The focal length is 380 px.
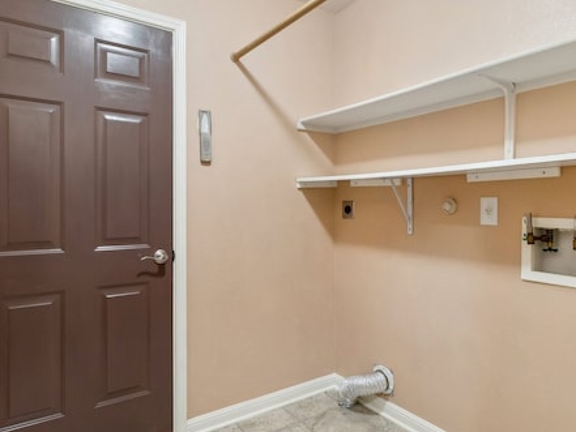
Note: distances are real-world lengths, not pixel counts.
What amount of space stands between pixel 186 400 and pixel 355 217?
1469mm

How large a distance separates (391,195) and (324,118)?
0.62 meters

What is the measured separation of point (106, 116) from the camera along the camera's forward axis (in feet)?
6.32

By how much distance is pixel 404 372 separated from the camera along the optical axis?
218 centimetres

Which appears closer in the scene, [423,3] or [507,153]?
[507,153]

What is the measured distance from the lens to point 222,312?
228 cm

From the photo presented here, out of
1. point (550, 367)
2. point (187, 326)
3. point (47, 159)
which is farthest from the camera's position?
point (187, 326)

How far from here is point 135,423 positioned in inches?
79.6

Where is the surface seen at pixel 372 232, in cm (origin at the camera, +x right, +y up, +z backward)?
(54, -11, -239)

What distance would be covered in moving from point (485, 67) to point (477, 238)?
795 mm

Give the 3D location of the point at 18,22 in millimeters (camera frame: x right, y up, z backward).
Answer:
(-1154, 834, -1743)

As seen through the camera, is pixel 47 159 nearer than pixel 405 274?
Yes

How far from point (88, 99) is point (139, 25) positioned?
471 millimetres

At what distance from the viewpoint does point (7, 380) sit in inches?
68.9

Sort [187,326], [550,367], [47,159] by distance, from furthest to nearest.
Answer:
[187,326], [47,159], [550,367]

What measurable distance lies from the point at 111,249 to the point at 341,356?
1.65m

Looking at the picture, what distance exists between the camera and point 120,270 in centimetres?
197

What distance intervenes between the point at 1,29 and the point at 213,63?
0.94m

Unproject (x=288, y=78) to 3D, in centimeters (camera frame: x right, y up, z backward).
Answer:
(1, 88, -247)

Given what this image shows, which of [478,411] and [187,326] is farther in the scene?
[187,326]

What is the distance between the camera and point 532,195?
1.59m

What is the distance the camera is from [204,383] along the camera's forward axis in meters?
2.21

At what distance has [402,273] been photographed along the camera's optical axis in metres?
2.19
